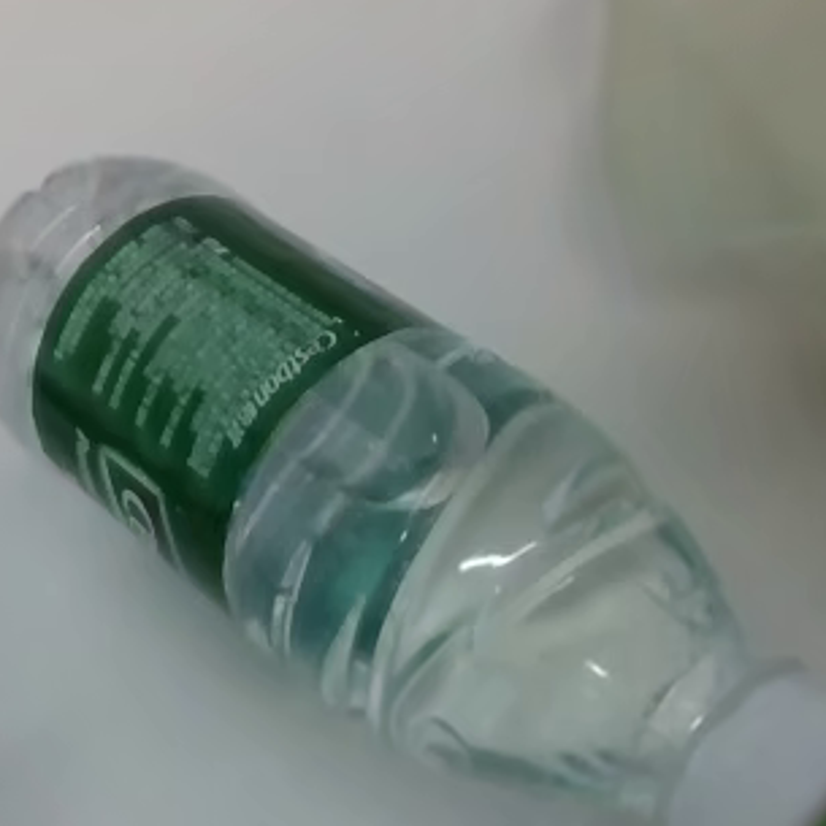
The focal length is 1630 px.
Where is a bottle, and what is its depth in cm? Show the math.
Location: (410, 524)
Endpoints: (328, 703), (530, 376)
Size in pixels = √((530 − 328)² + (703 − 376)²) = 384 px
Real size ≈ 5.9 cm
Depth = focal length × real size ÷ size in pixels = 1630 × 5.9 ÷ 384 = 25.0 cm
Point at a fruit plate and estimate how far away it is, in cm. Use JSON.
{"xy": [778, 109], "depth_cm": 31.8}
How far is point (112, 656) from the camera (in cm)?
30.2
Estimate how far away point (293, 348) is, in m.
0.25
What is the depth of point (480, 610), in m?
0.23
